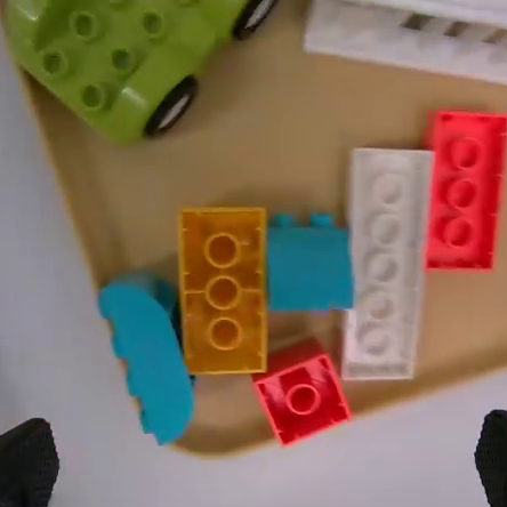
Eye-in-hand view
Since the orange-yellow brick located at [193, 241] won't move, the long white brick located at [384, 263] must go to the left in the image to meet it.
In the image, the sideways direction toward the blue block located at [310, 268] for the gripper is right.
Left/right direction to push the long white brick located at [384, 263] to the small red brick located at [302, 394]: left.
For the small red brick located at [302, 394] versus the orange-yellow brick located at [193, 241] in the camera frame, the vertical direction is down.
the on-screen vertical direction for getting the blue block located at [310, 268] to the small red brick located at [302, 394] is down
